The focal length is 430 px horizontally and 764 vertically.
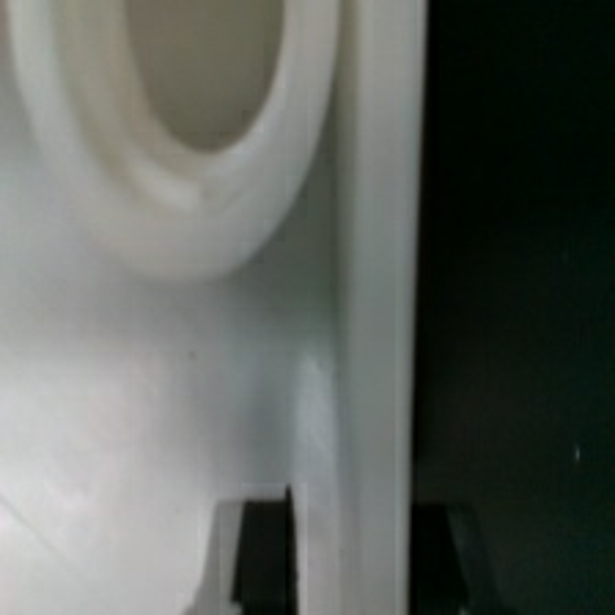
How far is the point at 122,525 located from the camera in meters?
0.112

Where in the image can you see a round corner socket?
[234,207]

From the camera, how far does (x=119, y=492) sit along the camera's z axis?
111 mm

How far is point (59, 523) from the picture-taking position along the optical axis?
111 mm
